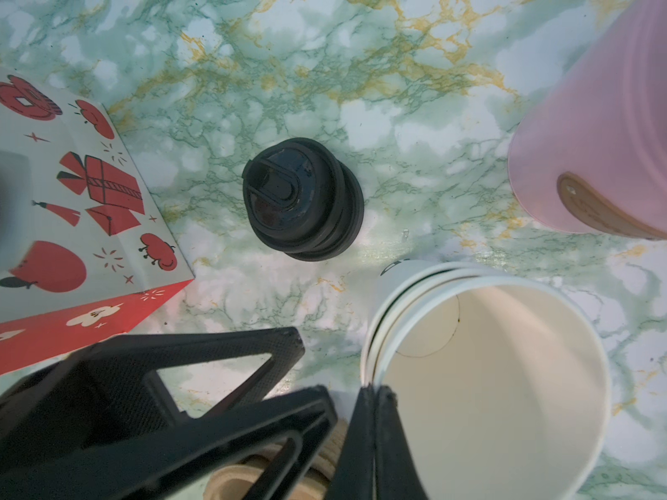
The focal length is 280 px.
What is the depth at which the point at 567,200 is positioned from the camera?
0.135 metres

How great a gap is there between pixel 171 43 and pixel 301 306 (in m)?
0.281

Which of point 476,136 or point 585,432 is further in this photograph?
point 476,136

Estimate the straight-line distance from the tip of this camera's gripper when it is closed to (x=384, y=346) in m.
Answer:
0.018

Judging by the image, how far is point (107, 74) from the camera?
331 mm

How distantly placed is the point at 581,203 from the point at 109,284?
0.319m

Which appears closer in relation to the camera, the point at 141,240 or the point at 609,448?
the point at 609,448

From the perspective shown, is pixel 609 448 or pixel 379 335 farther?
pixel 609 448

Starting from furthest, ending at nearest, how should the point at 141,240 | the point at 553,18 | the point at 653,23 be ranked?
the point at 141,240 > the point at 553,18 > the point at 653,23

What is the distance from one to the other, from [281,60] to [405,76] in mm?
118

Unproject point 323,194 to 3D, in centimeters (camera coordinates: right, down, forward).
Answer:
(-0.6, -3.9, 21.0)

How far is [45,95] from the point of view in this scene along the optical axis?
0.922 feet

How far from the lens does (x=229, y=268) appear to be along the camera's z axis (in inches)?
11.73

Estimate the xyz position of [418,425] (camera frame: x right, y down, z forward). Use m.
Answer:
(0.042, 0.079, 0.132)

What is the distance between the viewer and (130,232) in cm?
27.5

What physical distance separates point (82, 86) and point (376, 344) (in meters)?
0.425

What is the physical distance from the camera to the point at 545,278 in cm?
20.3

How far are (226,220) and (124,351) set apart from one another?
7.35 inches

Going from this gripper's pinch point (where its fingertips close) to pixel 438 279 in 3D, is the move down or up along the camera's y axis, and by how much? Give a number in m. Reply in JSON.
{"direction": "up", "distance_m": 0.038}

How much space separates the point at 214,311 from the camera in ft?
1.009

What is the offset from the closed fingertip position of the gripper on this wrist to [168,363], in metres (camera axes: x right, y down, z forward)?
(-0.079, -0.005, 0.032)

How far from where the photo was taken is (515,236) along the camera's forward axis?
0.208 m

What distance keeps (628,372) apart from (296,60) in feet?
1.213

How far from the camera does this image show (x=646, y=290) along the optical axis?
18.0cm

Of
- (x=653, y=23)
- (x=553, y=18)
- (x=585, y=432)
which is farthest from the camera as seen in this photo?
(x=553, y=18)

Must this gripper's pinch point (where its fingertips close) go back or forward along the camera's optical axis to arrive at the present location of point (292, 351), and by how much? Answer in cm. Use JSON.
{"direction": "forward", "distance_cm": 4.8}

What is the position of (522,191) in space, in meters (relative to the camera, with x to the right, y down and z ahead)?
(0.141, -0.041, 0.190)
